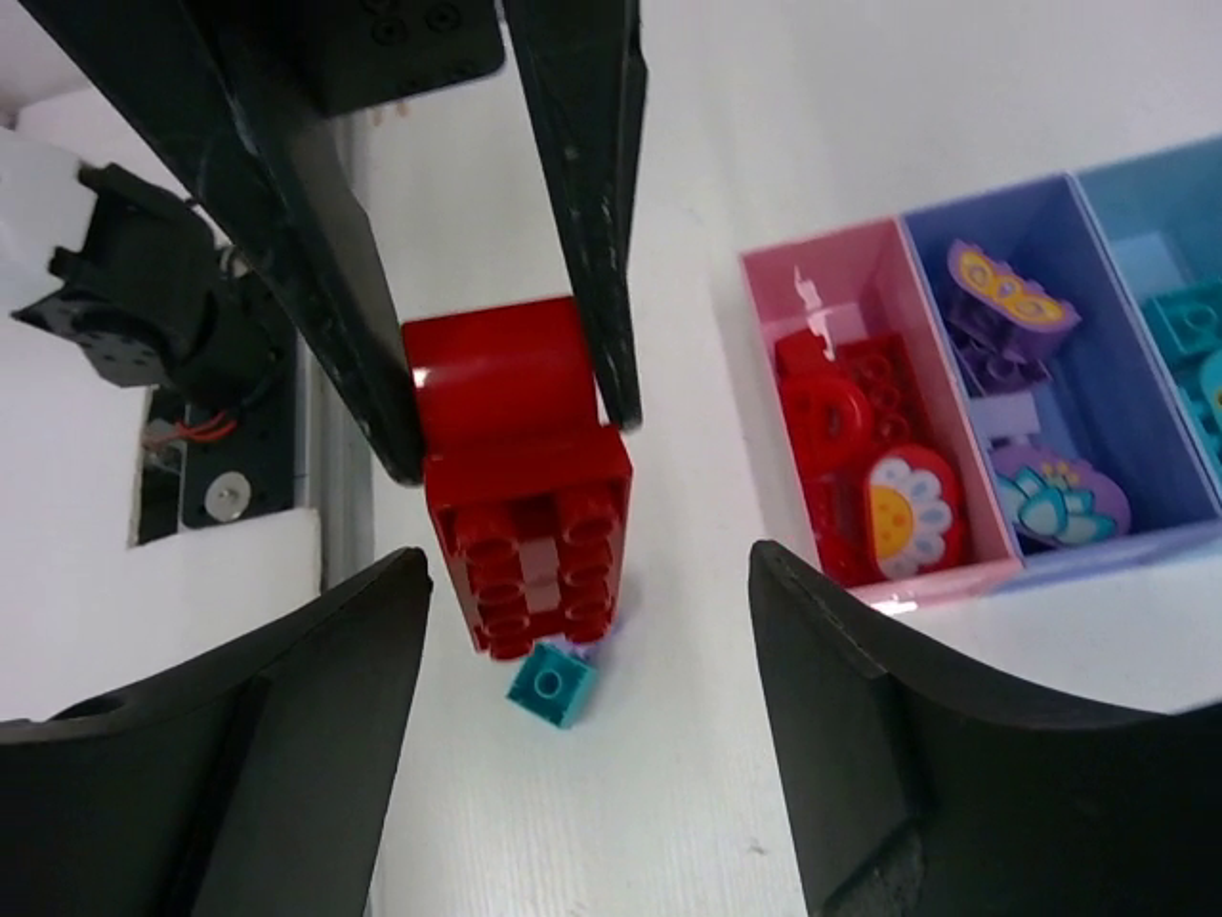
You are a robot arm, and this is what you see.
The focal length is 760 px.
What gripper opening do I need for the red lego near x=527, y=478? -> Best guess: 3.2 cm.
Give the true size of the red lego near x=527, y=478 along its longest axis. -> close to 6.3 cm
